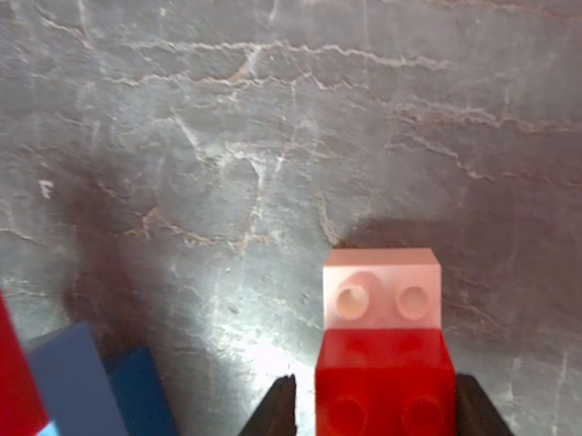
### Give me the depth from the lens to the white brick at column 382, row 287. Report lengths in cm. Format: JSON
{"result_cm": 10.1}

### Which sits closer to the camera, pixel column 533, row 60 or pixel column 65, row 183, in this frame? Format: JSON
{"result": "pixel column 533, row 60"}

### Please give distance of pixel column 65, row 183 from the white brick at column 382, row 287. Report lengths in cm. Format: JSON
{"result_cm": 10.5}

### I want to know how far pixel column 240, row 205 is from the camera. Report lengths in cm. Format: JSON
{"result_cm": 13.1}

